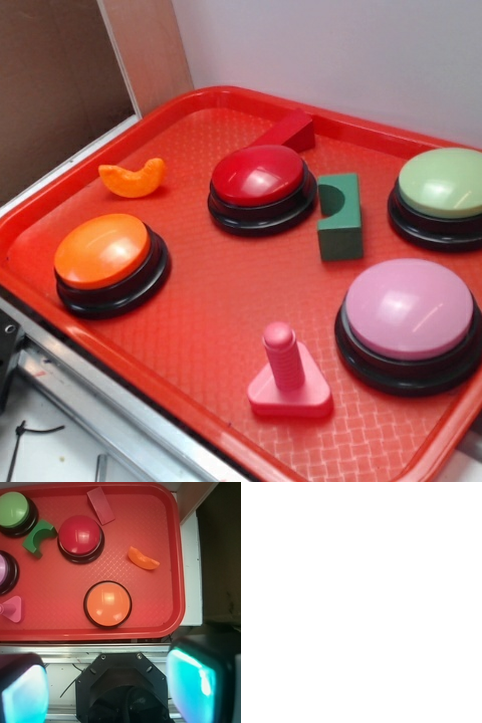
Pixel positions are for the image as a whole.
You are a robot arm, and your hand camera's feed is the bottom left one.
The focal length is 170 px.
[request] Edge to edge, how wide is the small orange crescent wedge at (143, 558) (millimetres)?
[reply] 24 millimetres
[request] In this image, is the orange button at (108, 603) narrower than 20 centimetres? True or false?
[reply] true
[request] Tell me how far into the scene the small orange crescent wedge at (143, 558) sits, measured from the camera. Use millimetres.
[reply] 300 millimetres
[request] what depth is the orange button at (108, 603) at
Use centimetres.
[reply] 28.0 centimetres
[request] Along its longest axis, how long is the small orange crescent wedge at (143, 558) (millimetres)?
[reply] 60 millimetres
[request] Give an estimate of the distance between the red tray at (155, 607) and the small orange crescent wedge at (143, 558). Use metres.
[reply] 0.094 metres
